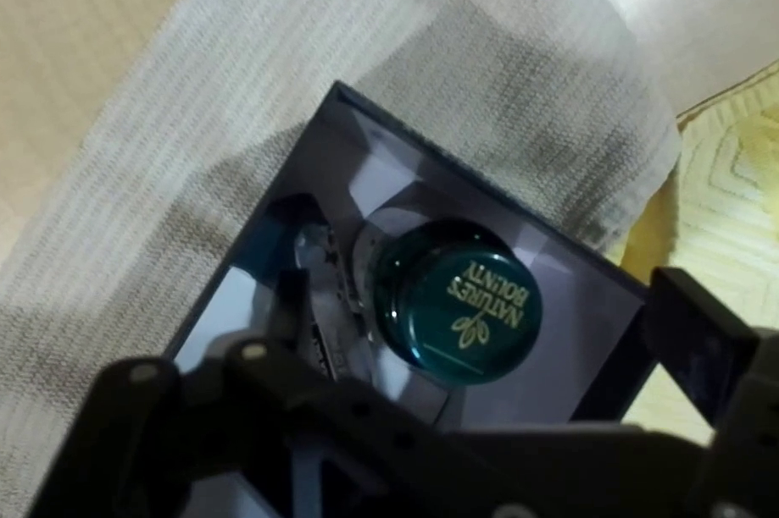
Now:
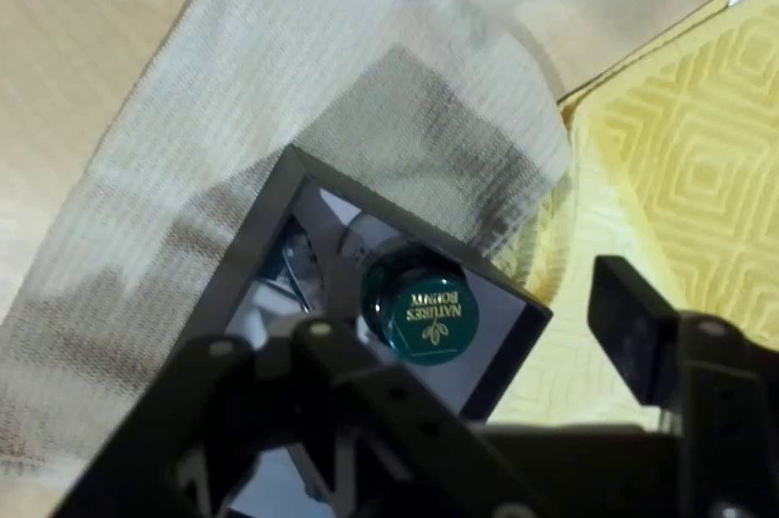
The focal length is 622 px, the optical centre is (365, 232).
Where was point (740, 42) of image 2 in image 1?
out of view
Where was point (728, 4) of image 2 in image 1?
out of view
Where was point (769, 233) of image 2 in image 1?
out of view
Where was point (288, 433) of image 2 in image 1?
on the gripper
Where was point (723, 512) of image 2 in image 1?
on the gripper
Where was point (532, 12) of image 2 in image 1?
out of view
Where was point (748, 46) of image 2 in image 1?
out of view
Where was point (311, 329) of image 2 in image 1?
on the gripper
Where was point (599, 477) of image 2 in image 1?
on the gripper
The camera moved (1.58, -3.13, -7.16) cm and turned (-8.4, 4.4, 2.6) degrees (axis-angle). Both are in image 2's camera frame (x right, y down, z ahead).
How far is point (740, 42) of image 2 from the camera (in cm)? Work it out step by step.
In image 1: out of view, so can't triangulate
Depth by eye ~ 36.1 cm
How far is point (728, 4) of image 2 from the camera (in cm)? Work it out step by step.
In image 1: out of view, so can't triangulate
Depth by eye ~ 35.8 cm
